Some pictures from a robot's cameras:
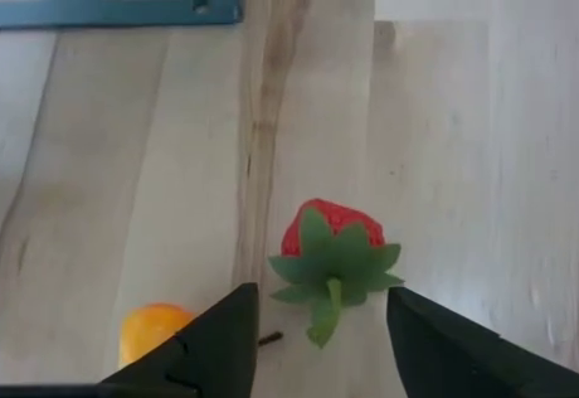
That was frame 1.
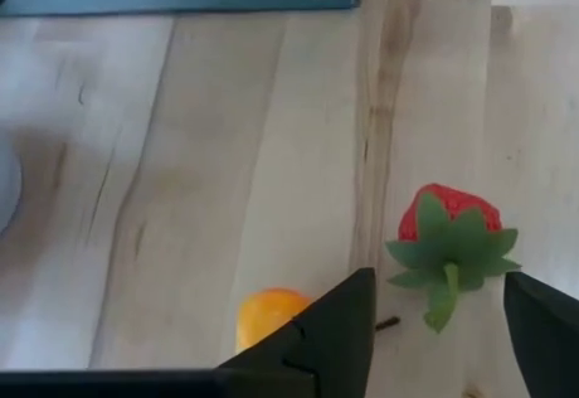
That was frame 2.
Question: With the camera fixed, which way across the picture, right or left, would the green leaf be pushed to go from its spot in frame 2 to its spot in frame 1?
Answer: left

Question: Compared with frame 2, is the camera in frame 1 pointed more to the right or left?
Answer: right

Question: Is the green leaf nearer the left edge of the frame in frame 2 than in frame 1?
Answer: no

